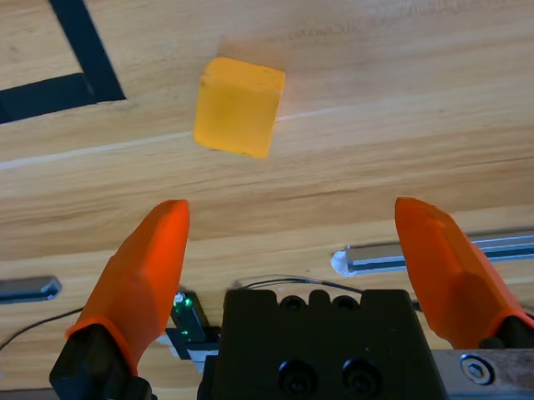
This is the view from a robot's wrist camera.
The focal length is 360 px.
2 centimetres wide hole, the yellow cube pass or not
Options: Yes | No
No

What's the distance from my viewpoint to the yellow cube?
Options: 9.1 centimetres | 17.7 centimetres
17.7 centimetres

